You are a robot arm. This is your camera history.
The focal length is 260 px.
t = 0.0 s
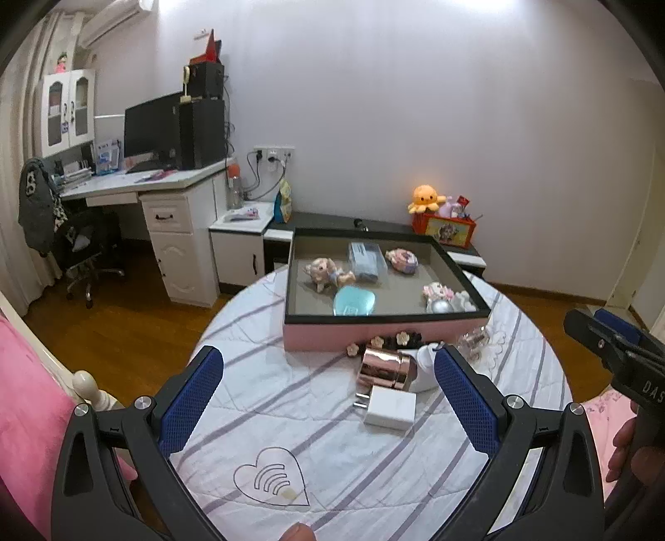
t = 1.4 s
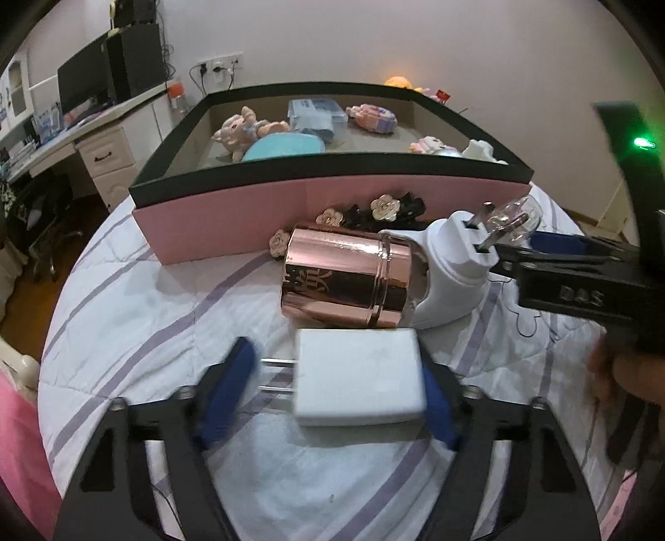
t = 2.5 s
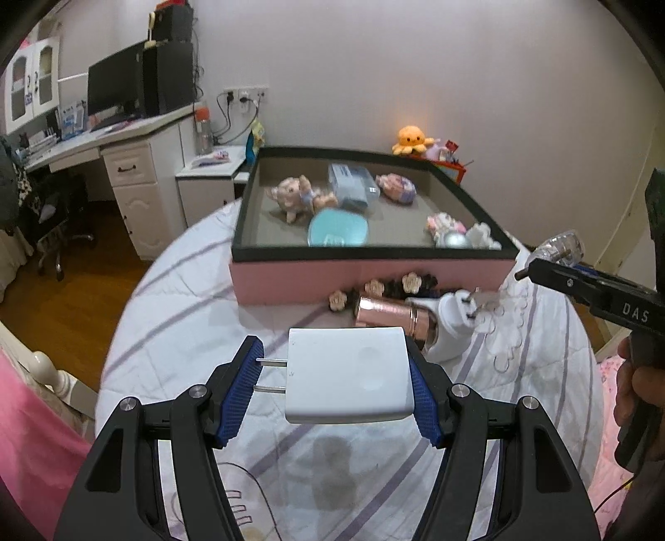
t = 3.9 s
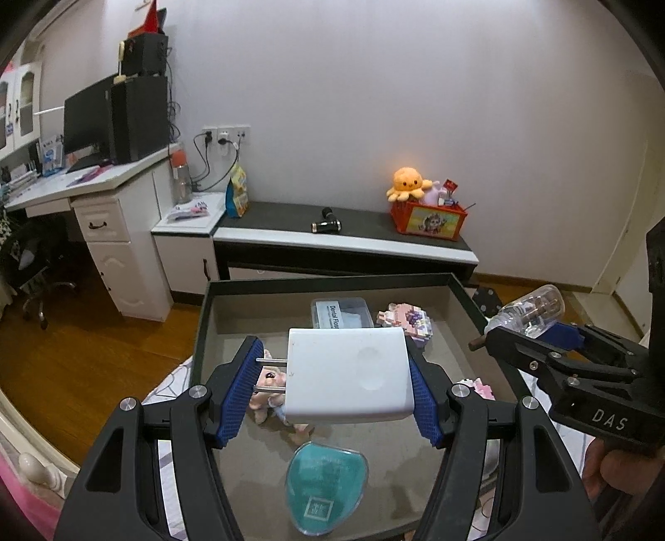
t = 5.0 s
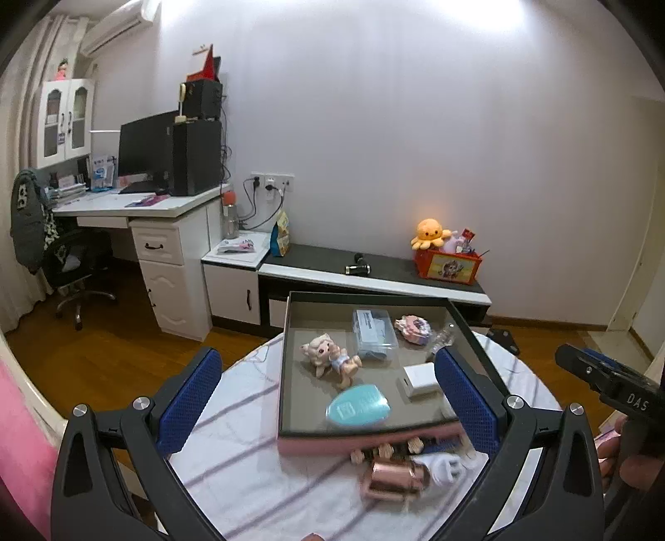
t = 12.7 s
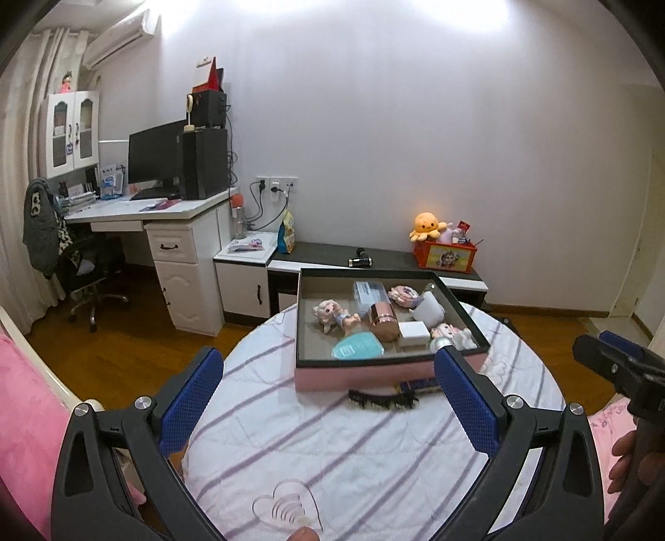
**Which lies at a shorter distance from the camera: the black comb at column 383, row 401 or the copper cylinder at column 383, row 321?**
black comb

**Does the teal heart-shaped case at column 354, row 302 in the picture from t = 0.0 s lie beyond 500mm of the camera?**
No

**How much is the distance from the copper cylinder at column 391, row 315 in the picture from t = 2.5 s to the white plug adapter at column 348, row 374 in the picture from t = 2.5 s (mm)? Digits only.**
84

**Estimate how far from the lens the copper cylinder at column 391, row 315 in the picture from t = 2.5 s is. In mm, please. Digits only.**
167

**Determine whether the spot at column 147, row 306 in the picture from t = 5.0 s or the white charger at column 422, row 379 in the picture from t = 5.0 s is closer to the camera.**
white charger at column 422, row 379 in the picture from t = 5.0 s

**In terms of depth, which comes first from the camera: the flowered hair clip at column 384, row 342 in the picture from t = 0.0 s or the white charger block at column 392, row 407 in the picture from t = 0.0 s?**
white charger block

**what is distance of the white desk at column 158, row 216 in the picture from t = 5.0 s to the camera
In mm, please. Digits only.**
917

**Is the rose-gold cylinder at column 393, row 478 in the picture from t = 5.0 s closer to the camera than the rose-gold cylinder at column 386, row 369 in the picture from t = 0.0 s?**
Yes

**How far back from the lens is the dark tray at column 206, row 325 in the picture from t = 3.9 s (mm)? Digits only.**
210

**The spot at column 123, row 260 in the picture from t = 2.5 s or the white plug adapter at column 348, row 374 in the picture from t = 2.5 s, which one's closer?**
white plug adapter at column 348, row 374 in the picture from t = 2.5 s

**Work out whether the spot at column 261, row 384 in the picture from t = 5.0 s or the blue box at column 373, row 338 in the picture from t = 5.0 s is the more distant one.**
blue box at column 373, row 338 in the picture from t = 5.0 s

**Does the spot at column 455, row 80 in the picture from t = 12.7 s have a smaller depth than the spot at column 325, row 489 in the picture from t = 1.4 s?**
No

